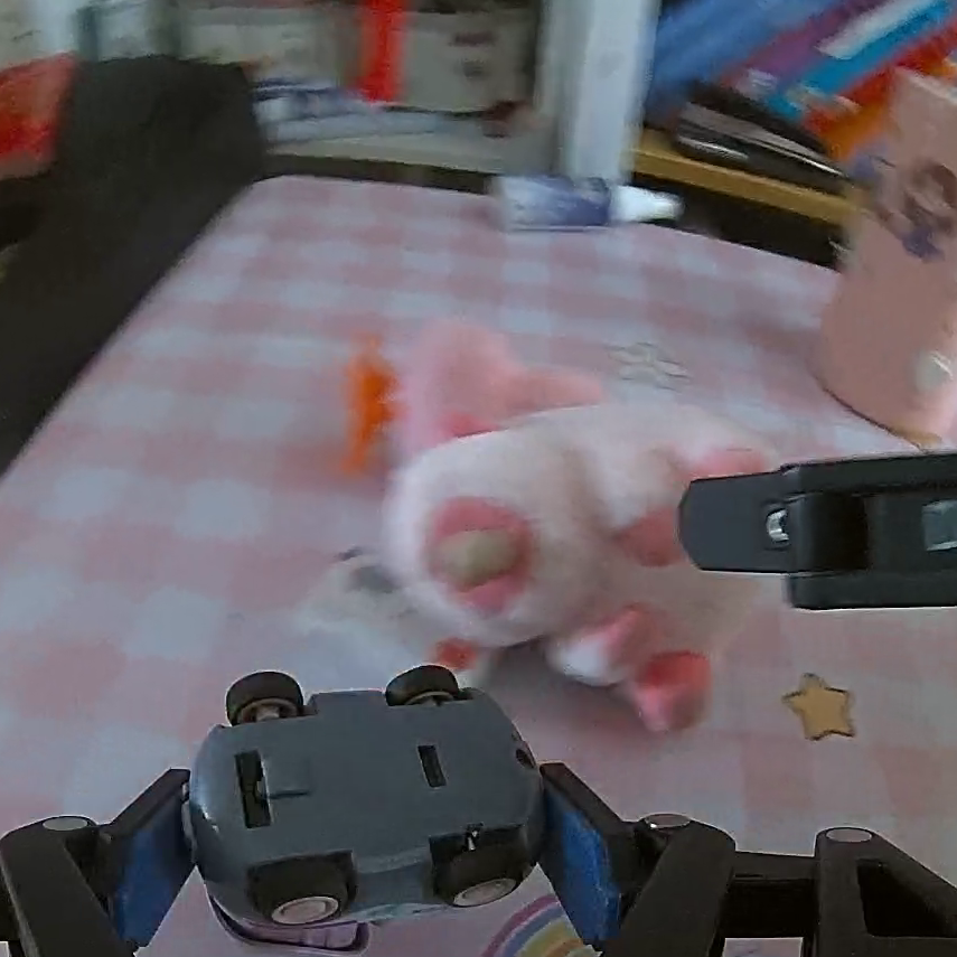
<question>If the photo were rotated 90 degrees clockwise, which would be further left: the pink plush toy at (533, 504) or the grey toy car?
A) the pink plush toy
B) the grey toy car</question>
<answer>B</answer>
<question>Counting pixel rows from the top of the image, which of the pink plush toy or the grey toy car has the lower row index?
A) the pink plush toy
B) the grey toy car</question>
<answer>A</answer>
